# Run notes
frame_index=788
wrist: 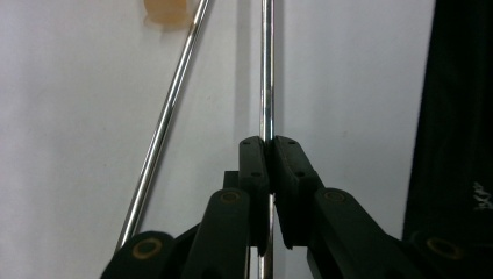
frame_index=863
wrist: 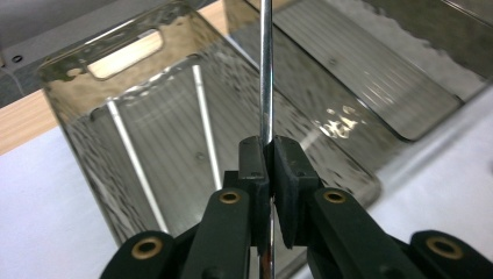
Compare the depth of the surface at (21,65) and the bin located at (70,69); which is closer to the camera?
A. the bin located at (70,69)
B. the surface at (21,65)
A. the bin located at (70,69)
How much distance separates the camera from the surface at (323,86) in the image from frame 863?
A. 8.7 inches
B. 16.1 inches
A. 8.7 inches
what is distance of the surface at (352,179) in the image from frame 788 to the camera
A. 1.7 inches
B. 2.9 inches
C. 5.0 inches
C. 5.0 inches
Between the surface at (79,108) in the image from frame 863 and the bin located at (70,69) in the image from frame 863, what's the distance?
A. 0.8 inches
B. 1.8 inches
B. 1.8 inches
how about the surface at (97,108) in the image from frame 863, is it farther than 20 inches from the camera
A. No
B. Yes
A. No
